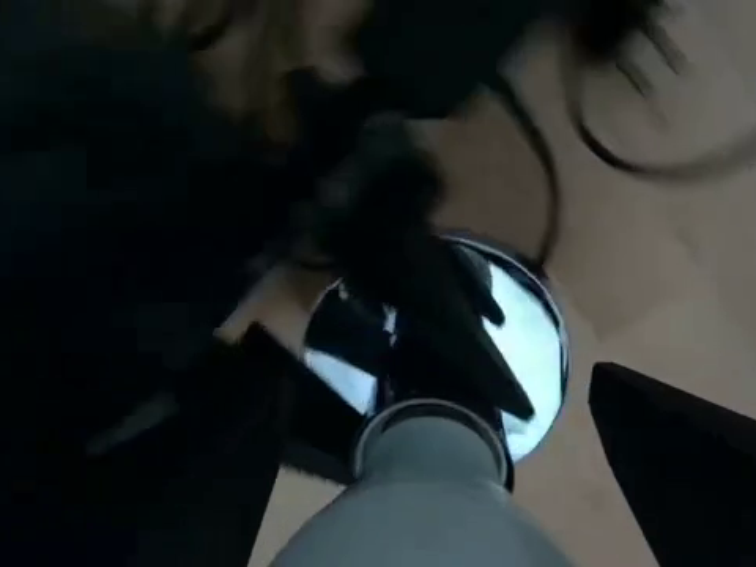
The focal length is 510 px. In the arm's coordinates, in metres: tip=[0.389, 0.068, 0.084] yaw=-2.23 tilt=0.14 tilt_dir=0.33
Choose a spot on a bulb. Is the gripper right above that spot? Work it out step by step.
Bulb: pixel (421, 507)
Where the gripper would land: (443, 342)
Offset right in the image ≈ -0.001 m
Offset up in the image ≈ -0.003 m
Image right, in the arm's axes = (cos(yaw), sin(yaw)) = (cos(-2.23), sin(-2.23)) = (-0.612, -0.790)
Image up, in the arm's axes = (-sin(yaw), cos(yaw)) = (0.790, -0.612)
Move = offset right · image right + offset up · image up = -0.001 · (-0.612, -0.790) + (-0.003) · (0.790, -0.612) = (-0.002, 0.003) m
Target = tip + move = (0.389, 0.068) + (-0.002, 0.003) = (0.387, 0.071) m
Length of the move = √((-0.002)² + 0.003²) = 0.004 m
Lined up (within 0.02 m)? 0.004 < 0.02, so yes
